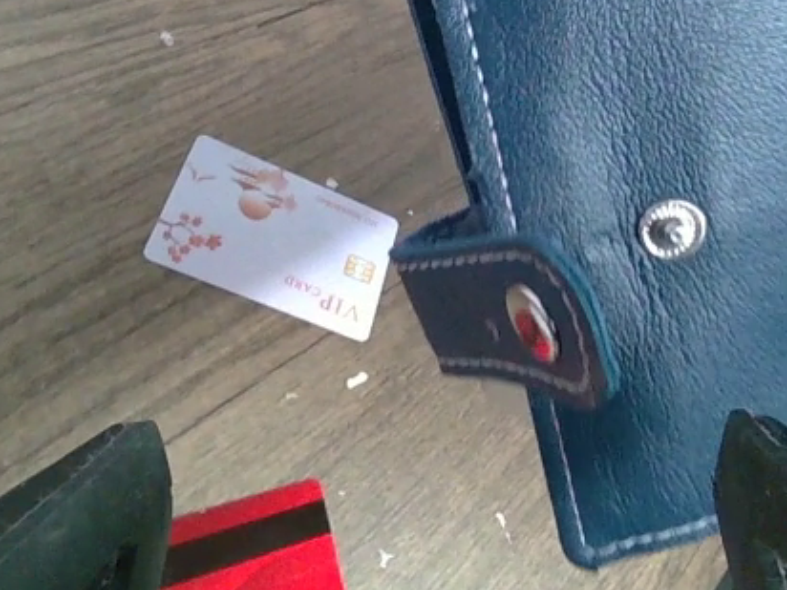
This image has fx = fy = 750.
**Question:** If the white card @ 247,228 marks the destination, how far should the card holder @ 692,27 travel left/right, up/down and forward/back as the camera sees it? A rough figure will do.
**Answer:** left 103mm, down 35mm and forward 180mm

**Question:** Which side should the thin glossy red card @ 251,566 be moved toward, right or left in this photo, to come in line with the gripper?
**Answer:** right

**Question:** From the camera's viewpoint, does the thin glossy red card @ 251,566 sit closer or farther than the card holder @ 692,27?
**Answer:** farther

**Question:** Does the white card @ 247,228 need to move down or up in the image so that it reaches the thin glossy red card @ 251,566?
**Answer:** down

